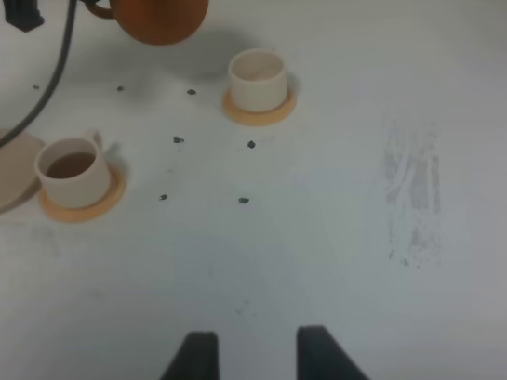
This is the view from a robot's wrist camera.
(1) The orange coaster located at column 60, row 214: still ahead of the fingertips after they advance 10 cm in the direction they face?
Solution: yes
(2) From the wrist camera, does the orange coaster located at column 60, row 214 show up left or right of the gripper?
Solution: left
